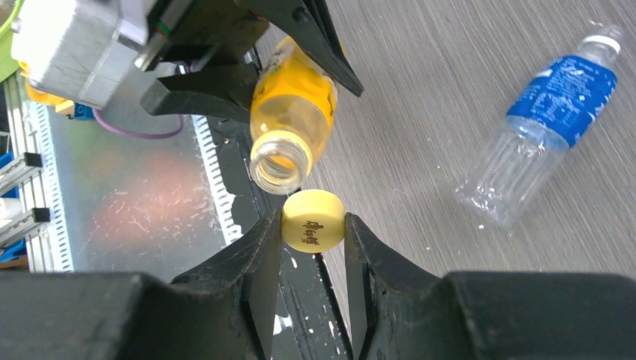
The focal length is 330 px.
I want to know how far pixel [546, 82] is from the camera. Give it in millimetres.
297 mm
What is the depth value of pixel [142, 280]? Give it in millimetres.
34 mm
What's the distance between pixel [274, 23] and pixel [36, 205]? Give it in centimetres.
73.9 cm
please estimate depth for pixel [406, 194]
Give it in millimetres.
389 mm
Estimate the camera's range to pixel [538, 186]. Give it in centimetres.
30.6 cm
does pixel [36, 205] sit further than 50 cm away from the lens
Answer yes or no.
yes
